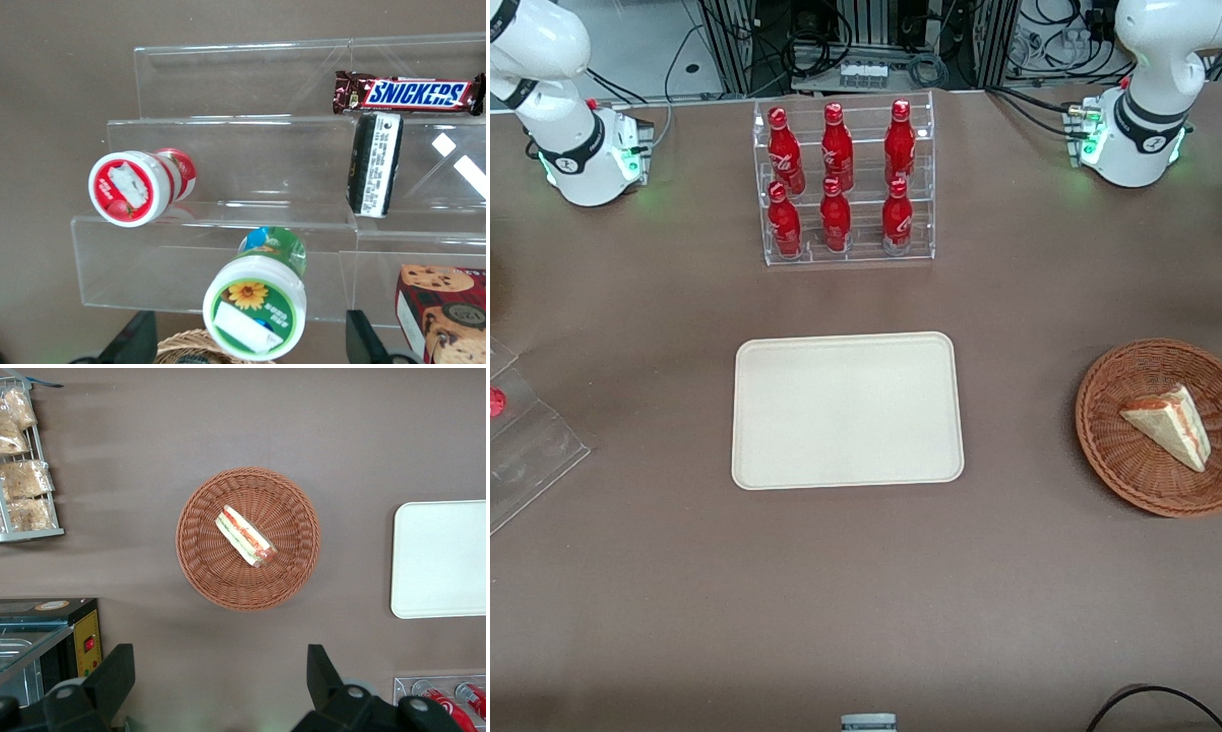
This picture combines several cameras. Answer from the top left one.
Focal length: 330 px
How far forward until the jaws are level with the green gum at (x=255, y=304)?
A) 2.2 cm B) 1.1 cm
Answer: B)
